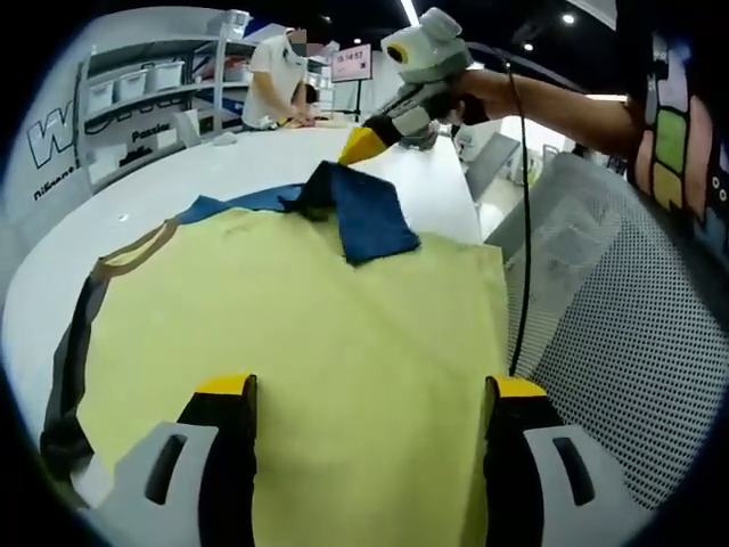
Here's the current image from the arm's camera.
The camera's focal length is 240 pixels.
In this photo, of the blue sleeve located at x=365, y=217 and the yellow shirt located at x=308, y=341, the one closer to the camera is the yellow shirt.
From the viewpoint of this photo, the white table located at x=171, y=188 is 35.2 cm away.
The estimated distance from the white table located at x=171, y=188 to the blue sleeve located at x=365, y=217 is 44.1 cm.
